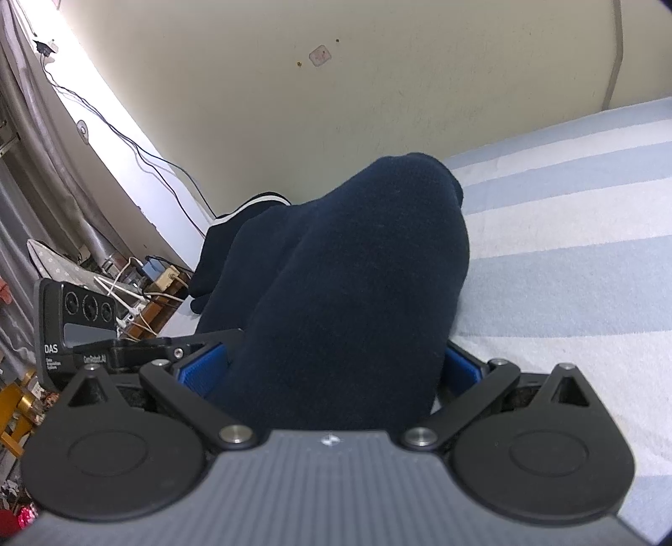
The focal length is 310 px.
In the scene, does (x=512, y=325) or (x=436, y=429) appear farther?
(x=512, y=325)

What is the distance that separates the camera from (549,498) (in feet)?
0.115

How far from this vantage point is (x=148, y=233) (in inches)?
33.84

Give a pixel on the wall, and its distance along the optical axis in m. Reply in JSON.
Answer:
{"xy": [336, 105], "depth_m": 0.427}

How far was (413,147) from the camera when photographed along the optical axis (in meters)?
0.421

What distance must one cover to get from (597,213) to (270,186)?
58.1 centimetres

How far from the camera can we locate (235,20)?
1.216ft

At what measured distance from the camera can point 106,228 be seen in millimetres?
1071

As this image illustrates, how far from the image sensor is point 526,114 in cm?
30.1

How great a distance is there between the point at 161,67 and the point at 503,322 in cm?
75.7

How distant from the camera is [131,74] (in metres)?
0.562

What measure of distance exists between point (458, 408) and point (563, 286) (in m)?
0.113

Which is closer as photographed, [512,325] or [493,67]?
[512,325]

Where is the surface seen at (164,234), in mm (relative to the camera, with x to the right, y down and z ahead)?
(-480, -116, 818)

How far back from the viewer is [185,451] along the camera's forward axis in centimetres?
5.1

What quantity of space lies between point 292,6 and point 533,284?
451mm

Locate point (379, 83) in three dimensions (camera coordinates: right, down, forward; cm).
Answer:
(6.3, -25.8, 37.1)

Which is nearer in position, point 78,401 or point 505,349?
point 78,401
